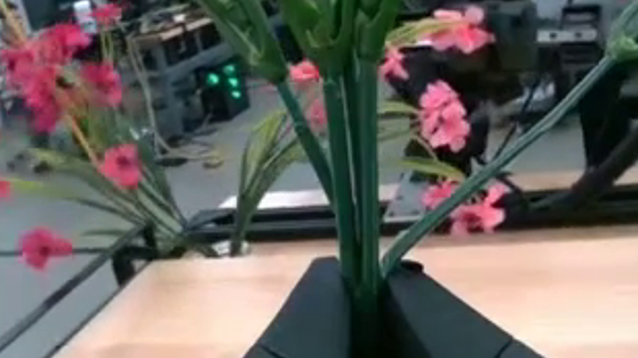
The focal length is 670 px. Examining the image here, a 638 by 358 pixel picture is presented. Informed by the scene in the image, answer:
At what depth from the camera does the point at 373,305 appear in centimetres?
9.7

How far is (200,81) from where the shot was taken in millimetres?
4846

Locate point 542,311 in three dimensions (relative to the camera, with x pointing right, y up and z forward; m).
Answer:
(0.118, -0.070, 0.360)

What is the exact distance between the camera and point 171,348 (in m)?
0.394

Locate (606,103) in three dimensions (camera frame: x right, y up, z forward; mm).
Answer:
(443, 117, 1046)

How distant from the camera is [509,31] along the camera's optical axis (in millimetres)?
566

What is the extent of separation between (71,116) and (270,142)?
160mm

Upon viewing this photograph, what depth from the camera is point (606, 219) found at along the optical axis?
0.735 m

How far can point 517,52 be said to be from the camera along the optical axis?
1.889 feet

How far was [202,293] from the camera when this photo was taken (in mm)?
452

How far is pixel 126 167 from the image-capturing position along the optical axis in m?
0.501

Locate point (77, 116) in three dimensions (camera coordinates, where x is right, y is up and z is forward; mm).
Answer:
(-186, 48, 504)

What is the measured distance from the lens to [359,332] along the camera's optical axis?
0.097 meters

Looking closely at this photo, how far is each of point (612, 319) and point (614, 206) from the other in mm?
427
